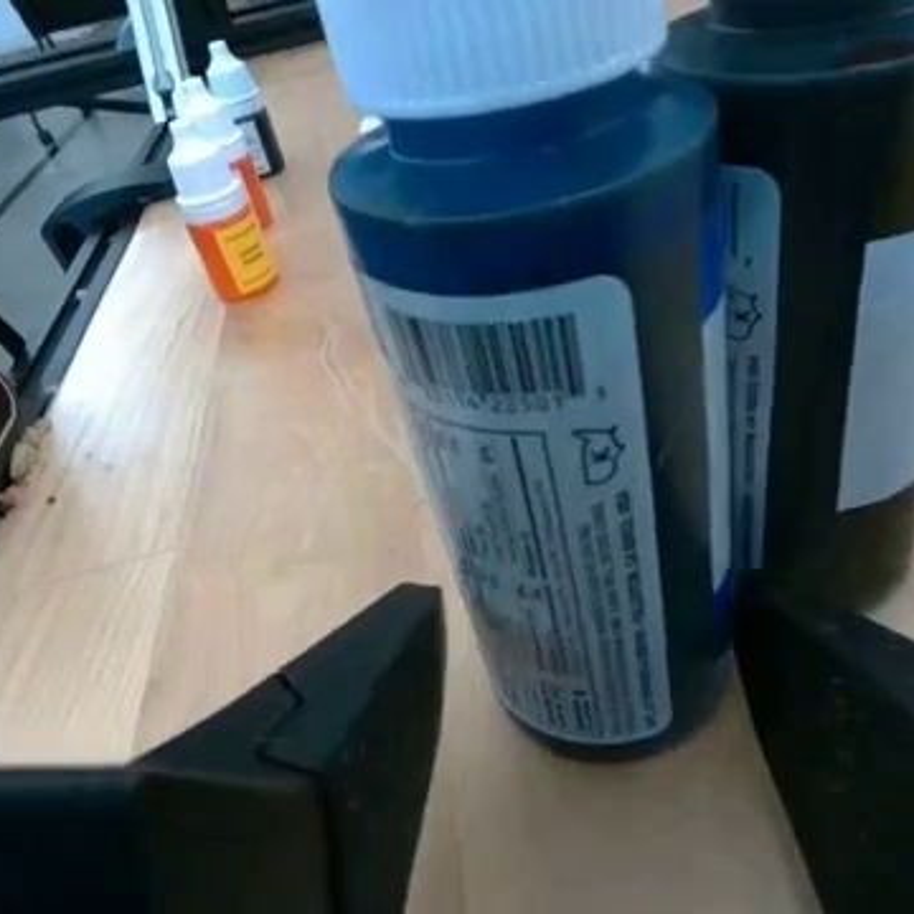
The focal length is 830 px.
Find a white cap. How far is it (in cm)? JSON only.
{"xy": [440, 59], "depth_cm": 6.0}
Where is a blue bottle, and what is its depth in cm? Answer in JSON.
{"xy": [524, 199], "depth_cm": 6.3}
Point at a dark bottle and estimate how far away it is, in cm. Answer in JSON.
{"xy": [851, 79], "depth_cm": 7.0}
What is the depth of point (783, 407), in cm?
9.2
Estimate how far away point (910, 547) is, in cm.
11.4
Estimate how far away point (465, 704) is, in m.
0.118
